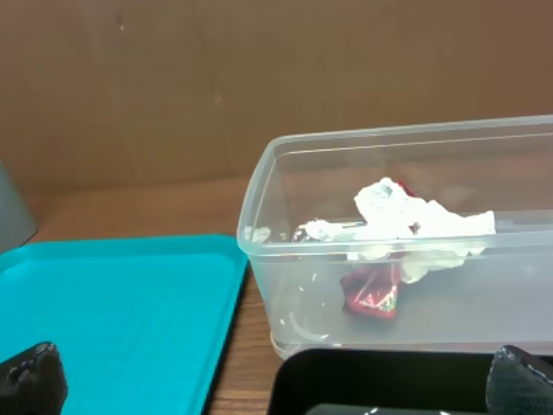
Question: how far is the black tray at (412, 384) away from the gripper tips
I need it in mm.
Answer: 205 mm

